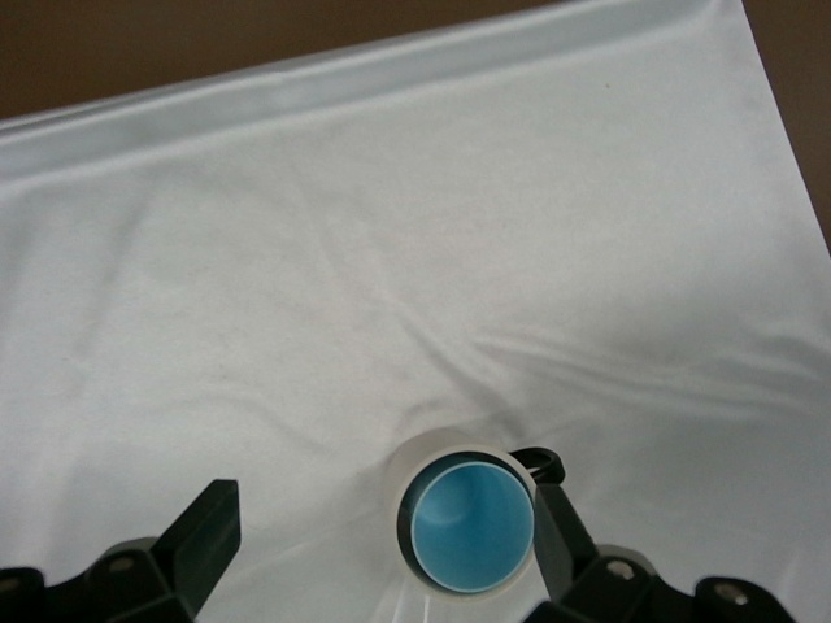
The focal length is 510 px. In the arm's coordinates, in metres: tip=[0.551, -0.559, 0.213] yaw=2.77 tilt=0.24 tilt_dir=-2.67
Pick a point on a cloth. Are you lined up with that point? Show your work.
Cloth: pixel (521, 230)
Going straight down, the gripper lands at: (360, 428)
Error right in the image ≈ 0.128 m
Error up in the image ≈ 0.152 m
Image right, in the arm's axes = (cos(yaw), sin(yaw)) = (cos(2.77), sin(2.77)) = (-0.932, 0.363)
Image up, in the arm's axes = (-sin(yaw), cos(yaw)) = (-0.363, -0.932)
Move = error right × image right + error up × image up = 0.128 × (-0.932, 0.363) + 0.152 × (-0.363, -0.932) = (-0.174, -0.095) m
Target = tip + move = (0.551, -0.559) + (-0.174, -0.095) = (0.377, -0.654) m
Length of the move = √((-0.174)² + (-0.095)²) = 0.198 m
Lined up (within 0.02 m)? 0.198 ≥ 0.02, so no
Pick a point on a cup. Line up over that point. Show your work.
Cup: pixel (460, 496)
Going straight down, the gripper lands at: (360, 428)
Error right in the image ≈ 0.064 m
Error up in the image ≈ -0.042 m
Image right, in the arm's axes = (cos(yaw), sin(yaw)) = (cos(2.77), sin(2.77)) = (-0.932, 0.363)
Image up, in the arm's axes = (-sin(yaw), cos(yaw)) = (-0.363, -0.932)
Move = error right × image right + error up × image up = 0.064 × (-0.932, 0.363) + (-0.042) × (-0.363, -0.932) = (-0.044, 0.062) m
Target = tip + move = (0.551, -0.559) + (-0.044, 0.062) = (0.507, -0.497) m
Length of the move = √((-0.044)² + 0.062²) = 0.076 m
Already lined up (within 0.02 m)? 0.076 ≥ 0.02, so no
